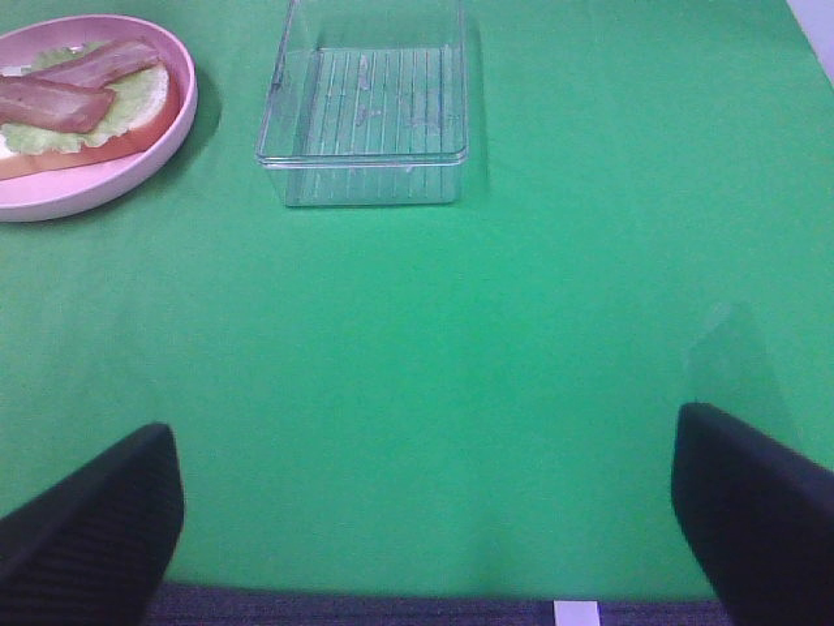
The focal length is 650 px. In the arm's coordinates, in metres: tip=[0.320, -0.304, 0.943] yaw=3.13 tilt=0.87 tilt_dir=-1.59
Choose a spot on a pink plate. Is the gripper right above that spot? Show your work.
Pink plate: at (65, 192)
Where the gripper would land: (405, 576)
Error right in the picture ~ -0.232 m
Error up in the picture ~ 0.248 m
Picture right, in the arm's axes = (cos(yaw), sin(yaw)) = (cos(3.13), sin(3.13)) = (-1.000, 0.012)
Picture up, in the arm's axes = (-sin(yaw), cos(yaw)) = (-0.012, -1.000)
Move = error right * picture right + error up * picture up = -0.232 * (-1.000, 0.012) + 0.248 * (-0.012, -1.000) = (0.229, -0.251) m
Goal = tip + move = (0.320, -0.304) + (0.229, -0.251) = (0.549, -0.555) m
Distance to move = sqrt(0.229**2 + (-0.251)**2) = 0.340 m
Lined up (within 0.02 m)? 0.340 >= 0.02, so no
